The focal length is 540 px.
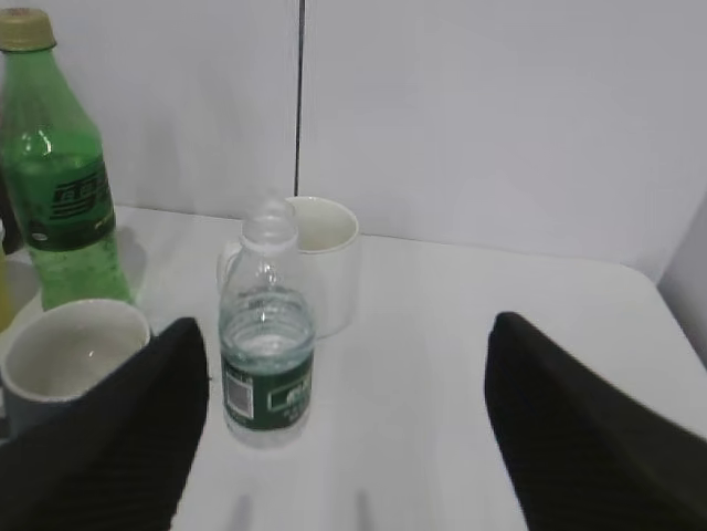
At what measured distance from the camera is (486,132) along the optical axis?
1.648 ft

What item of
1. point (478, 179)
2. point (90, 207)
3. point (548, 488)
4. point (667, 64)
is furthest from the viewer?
point (478, 179)

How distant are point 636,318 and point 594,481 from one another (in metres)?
0.468

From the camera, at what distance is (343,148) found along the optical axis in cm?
52.4

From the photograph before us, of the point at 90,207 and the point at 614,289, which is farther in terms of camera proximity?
the point at 614,289

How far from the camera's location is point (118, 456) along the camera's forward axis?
78mm

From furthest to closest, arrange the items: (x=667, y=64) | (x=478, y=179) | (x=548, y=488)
(x=478, y=179), (x=667, y=64), (x=548, y=488)

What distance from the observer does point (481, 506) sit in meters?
0.321

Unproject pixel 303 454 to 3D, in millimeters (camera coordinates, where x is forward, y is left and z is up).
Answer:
(340, 33, -130)

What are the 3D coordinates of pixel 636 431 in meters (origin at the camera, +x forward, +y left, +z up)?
(0.074, -0.038, -0.025)

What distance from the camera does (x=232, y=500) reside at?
0.311m

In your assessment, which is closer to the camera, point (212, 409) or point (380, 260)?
point (212, 409)

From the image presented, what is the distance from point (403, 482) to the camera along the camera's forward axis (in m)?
0.329

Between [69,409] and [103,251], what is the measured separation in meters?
0.325

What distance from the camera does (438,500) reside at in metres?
0.321

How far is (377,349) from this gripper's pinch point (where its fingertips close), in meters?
0.308

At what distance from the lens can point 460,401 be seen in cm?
38.2

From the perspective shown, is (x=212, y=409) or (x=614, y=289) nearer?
(x=212, y=409)

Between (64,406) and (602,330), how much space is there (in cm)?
40.7

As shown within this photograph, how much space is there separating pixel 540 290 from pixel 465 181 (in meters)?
0.125

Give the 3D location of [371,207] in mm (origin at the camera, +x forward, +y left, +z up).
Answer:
(557, -16, 39)

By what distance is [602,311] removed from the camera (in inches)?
19.32

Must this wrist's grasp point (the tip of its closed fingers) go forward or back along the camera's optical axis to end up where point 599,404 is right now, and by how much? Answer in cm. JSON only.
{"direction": "back", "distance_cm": 3.9}

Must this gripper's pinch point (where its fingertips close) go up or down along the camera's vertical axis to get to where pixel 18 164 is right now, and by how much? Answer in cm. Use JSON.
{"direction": "up", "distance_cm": 7.3}

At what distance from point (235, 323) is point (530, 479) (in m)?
0.225

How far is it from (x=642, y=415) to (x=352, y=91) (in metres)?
0.447

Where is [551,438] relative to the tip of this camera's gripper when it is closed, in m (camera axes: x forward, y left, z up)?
(-0.032, -0.033, -0.006)
